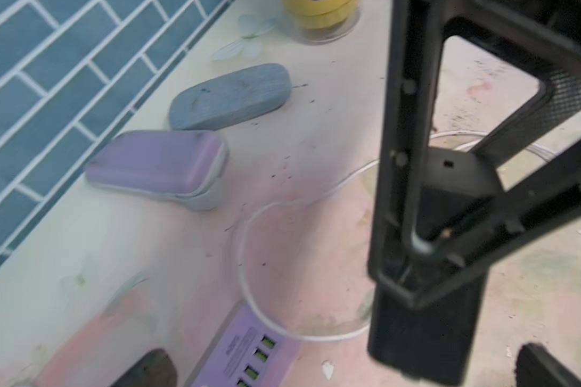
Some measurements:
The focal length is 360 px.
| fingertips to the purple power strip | 7.0 cm to the left, then 16.4 cm down, then 11.1 cm forward |
